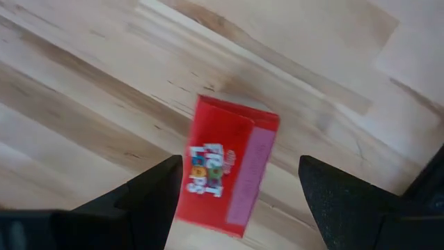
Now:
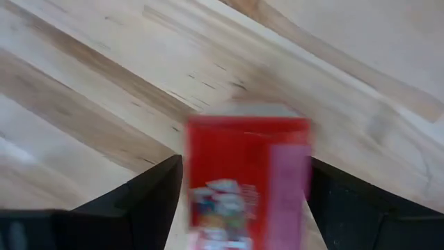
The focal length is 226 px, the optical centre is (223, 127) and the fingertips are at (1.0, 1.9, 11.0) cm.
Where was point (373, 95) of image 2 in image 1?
[318, 95]
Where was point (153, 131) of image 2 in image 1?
[137, 130]
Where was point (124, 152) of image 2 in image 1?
[110, 148]
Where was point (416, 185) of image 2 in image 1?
[353, 164]
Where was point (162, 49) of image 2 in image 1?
[144, 59]
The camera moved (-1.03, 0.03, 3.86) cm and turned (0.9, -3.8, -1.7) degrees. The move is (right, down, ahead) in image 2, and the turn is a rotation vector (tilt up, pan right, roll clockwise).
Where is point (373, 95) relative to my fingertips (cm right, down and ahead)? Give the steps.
Match in image 1: (318, 95)
Lens distortion: small
With the camera's turn undone = (318, 95) rotated by (-0.9, 3.8, 1.7) degrees = (337, 101)
Disparity in x = 337 - 373 = -36 px
Pixels from centre = 337 - 223 = 114 px
Depth = (focal length * move right - pixels from centre * move ahead) / disparity = (226 * (-1.03) - 114 * 3.86) / (-36) = (-232.78 - 440.04) / (-36) = -672.82 / (-36) = 18.7 cm
Right of the camera: about 12.6 cm
Down from the camera: about -2.7 cm
Offset = (right, down, depth) - fingertips = (12.6, -2.7, 18.7) - (1.0, 1.9, 11.0) = (11.6, -4.6, 7.7) cm
If I closed now, would that point be between the fingertips? no
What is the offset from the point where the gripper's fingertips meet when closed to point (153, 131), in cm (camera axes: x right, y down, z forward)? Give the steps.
Match in image 1: (137, 130)
Lens distortion: small
With the camera's turn undone = (137, 130) rotated by (-0.9, 3.8, 1.7) degrees = (154, 131)
Disparity in x = 154 - 153 = 1 px, too small to triangulate
Depth: about 21.3 cm
Right of the camera = (x - centre x) * depth / focal length = (153 - 223) * 21.3 / 226 = -6.6 cm
Down from the camera = (y - centre y) * depth / focal length = (131 - 127) * 21.3 / 226 = 0.4 cm
Offset = (right, down, depth) - fingertips = (-6.6, 0.4, 21.3) - (1.0, 1.9, 11.0) = (-7.6, -1.5, 10.3) cm
If I closed now, would that point be between the fingertips? no
